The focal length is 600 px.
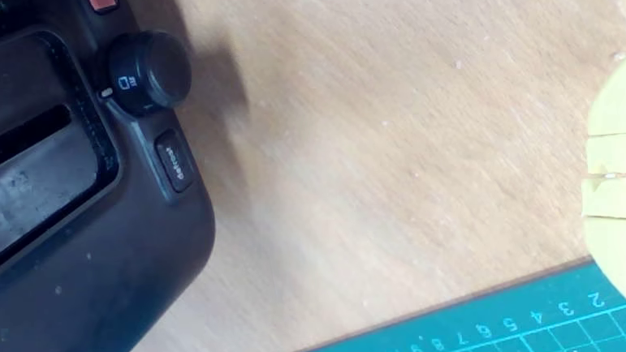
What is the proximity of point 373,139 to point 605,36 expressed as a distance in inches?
4.13

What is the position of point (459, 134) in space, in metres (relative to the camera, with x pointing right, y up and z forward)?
(0.067, 0.019, 0.288)

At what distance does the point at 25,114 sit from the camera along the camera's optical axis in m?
0.22

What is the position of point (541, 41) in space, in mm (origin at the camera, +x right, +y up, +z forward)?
(92, 54, 259)

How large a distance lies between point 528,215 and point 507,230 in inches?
0.50

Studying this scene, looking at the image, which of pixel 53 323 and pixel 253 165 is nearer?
pixel 53 323

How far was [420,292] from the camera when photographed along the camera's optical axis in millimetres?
333

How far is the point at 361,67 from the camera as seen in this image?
0.29 metres

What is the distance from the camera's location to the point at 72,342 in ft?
0.75

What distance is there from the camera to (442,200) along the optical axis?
12.04 inches

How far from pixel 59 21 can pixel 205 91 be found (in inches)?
3.93

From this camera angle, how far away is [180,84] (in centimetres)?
27.3

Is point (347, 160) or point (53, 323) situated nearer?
point (53, 323)

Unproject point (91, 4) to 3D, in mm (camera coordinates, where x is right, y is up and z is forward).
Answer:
(-97, 75, 261)

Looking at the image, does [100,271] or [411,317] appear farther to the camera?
[411,317]

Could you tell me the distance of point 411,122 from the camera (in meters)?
0.29

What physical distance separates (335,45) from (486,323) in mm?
161

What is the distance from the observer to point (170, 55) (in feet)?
0.89

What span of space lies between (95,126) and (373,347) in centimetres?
20.7

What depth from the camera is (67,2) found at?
25.1cm

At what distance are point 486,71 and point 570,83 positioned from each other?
0.106 feet
